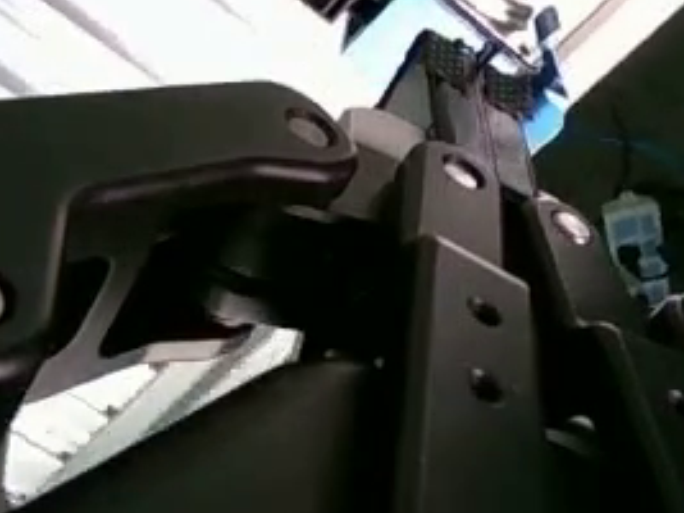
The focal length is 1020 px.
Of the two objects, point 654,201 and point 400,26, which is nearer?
point 400,26

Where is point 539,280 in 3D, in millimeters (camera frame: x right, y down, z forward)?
(23, 3, 117)

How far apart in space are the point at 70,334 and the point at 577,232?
0.210 ft

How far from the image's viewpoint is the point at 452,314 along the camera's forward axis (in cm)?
9.1

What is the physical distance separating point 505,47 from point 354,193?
81 mm

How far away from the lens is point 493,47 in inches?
7.27

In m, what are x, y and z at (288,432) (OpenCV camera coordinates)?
(-0.004, 0.014, 0.082)

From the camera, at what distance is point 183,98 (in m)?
0.107

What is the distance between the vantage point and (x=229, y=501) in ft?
0.241

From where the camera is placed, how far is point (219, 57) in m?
0.362

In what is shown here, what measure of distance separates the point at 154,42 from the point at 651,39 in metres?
0.955

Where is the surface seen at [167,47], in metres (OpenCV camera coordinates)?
(-0.062, -0.075, 0.361)

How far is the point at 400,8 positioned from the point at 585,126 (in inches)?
44.61

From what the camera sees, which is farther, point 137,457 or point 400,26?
point 400,26

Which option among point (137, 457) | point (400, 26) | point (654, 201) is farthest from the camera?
point (654, 201)

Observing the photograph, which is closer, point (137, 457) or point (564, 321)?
point (137, 457)

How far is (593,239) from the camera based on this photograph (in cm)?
12.7

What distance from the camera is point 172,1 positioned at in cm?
35.0

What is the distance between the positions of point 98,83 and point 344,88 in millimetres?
90

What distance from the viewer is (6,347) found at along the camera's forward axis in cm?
7.2

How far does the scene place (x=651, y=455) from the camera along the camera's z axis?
0.283 feet

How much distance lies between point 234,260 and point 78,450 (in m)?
0.407

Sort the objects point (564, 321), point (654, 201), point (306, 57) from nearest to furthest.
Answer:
point (564, 321)
point (306, 57)
point (654, 201)
